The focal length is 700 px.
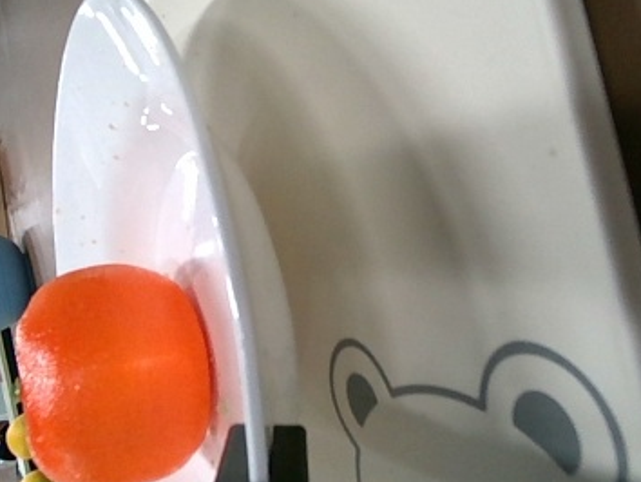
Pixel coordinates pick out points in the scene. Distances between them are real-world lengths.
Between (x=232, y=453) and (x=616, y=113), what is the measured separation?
0.320 ft

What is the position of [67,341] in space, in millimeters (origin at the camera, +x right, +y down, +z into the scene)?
(-73, 29, 203)

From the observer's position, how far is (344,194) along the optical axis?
0.612 feet

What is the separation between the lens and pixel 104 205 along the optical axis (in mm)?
283

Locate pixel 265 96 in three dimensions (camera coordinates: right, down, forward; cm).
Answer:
(-1.7, -4.5, 21.5)

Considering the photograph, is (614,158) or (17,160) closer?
(614,158)

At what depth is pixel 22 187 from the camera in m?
0.845

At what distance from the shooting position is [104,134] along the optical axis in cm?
26.3

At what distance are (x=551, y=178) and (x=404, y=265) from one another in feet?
0.172

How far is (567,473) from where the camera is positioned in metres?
0.135

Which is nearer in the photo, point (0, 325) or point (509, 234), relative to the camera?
point (509, 234)

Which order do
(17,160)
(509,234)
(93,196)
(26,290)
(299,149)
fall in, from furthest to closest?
(26,290)
(17,160)
(93,196)
(299,149)
(509,234)

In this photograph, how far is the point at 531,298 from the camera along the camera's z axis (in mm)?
134

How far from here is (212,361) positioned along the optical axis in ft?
0.737

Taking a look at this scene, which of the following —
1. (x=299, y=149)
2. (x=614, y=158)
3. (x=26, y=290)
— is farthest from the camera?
(x=26, y=290)

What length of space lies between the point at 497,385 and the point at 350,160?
0.067 meters

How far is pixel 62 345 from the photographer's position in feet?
0.665

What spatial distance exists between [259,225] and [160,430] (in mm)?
89

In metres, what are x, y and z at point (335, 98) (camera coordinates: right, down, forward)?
(0.004, -0.037, 0.181)

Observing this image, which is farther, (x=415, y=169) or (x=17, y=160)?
(x=17, y=160)

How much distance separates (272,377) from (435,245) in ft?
0.151

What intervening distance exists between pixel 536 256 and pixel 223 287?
0.114 metres

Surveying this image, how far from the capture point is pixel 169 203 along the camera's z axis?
0.252 m
